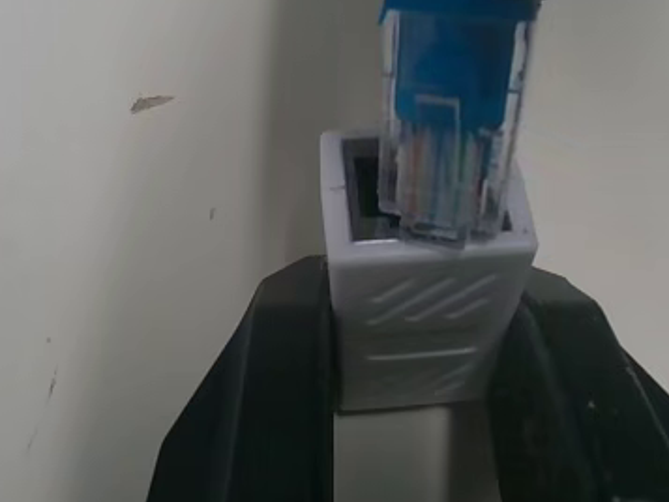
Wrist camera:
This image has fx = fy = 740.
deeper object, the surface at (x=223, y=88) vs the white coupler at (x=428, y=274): surface at (x=223, y=88)
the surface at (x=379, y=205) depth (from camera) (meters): 0.07
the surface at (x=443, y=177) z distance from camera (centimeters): 7
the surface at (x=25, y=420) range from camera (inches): 4
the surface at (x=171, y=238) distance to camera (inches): 4
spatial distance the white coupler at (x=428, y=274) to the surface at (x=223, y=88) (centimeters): 7
